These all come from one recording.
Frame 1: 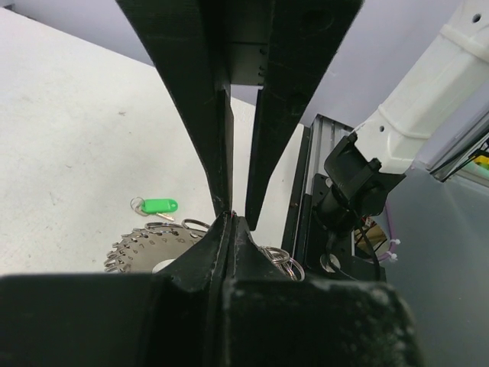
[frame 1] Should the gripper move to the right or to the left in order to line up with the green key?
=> left
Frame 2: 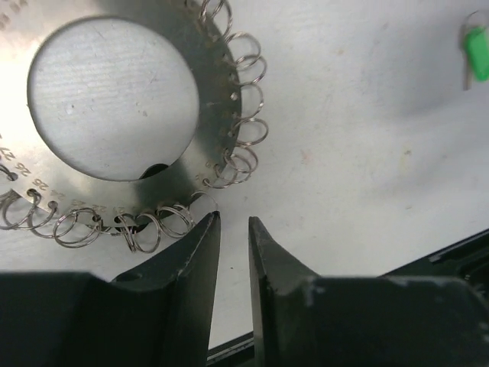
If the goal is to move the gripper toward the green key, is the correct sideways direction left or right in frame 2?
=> right
